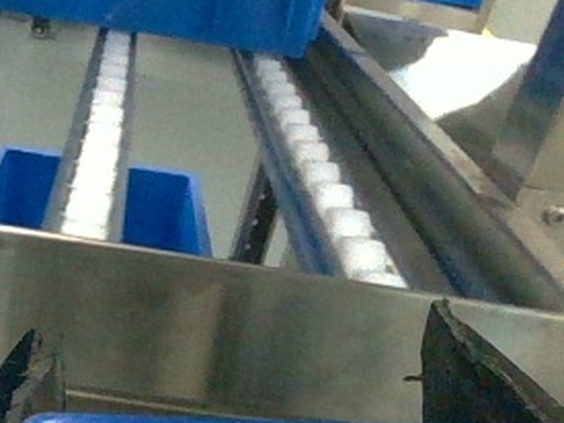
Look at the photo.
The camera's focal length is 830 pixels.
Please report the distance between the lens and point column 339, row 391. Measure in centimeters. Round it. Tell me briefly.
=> Point column 339, row 391 lies at roughly 37 centimeters from the camera.
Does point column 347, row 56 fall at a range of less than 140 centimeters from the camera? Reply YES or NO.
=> YES.
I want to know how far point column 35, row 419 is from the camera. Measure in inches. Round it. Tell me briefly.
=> Measured from the camera, point column 35, row 419 is 3 inches away.
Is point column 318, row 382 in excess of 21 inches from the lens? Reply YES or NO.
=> NO.
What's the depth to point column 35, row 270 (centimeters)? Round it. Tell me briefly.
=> The camera is separated from point column 35, row 270 by 32 centimeters.
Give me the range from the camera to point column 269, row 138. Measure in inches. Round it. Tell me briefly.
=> The distance between the lens and point column 269, row 138 is 25 inches.
